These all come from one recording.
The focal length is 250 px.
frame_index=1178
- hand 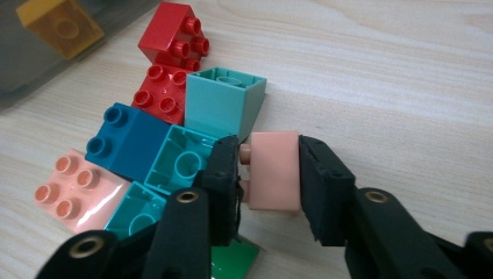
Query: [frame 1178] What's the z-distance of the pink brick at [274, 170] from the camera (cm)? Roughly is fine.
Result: 10 cm
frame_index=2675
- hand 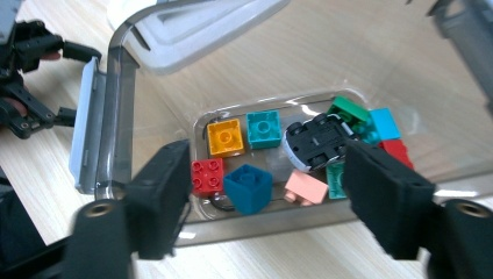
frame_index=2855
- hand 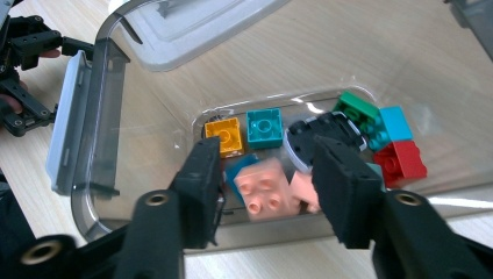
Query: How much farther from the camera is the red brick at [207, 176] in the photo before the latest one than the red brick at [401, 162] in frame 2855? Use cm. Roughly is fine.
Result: 4 cm
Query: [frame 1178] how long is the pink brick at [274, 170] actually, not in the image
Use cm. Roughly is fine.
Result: 3 cm
